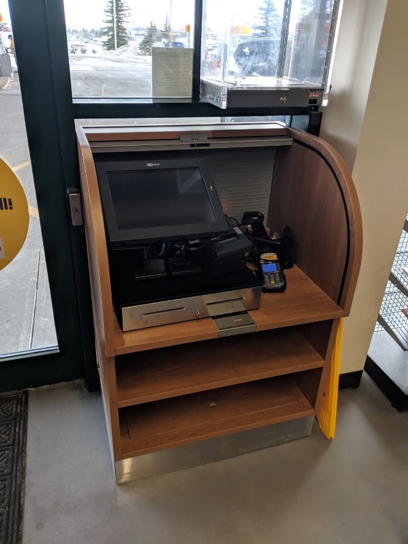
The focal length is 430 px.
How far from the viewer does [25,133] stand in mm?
1600

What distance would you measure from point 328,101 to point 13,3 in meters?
1.16

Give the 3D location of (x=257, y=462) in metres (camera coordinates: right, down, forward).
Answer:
(0.22, 0.80, 1.80)

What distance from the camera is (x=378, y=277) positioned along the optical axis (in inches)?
75.8

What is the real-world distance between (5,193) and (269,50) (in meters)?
1.16

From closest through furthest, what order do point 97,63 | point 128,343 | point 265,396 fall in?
point 128,343 < point 97,63 < point 265,396

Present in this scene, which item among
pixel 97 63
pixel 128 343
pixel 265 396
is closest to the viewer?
pixel 128 343

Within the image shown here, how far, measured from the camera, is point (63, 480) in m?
1.69

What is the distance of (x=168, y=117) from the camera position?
1666mm

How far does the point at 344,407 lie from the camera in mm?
2088

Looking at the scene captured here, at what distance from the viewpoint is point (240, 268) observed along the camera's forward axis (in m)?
1.53

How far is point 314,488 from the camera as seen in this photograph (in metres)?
1.71

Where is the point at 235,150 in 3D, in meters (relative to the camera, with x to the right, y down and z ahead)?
(0.13, -0.51, 1.81)

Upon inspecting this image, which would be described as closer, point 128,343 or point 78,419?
point 128,343

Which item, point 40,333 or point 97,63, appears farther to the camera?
point 40,333

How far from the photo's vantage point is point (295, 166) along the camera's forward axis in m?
1.74

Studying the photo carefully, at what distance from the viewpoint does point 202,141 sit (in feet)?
5.33

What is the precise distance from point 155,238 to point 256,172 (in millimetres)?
747

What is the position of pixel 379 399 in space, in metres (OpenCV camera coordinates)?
(0.88, 0.64, 2.15)

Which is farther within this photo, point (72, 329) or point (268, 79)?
point (72, 329)

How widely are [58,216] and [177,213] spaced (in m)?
0.61

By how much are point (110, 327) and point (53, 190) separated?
748mm

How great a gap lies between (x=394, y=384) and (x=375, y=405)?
0.46 feet
